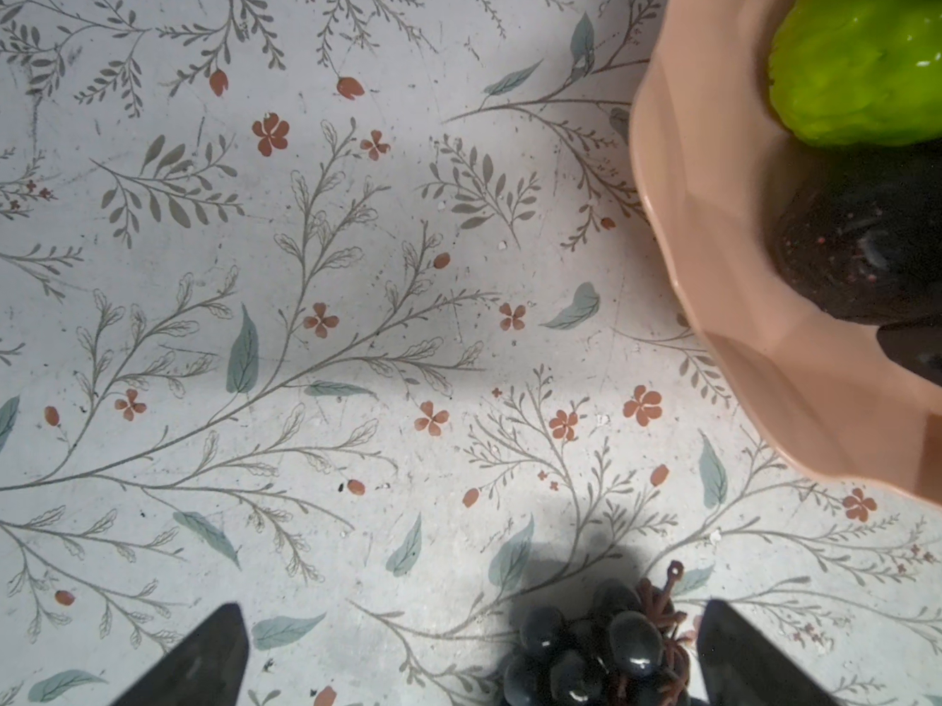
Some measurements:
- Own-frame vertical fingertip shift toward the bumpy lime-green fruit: up
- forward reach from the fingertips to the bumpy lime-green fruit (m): 0.11
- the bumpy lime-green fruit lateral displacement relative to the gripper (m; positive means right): +0.14
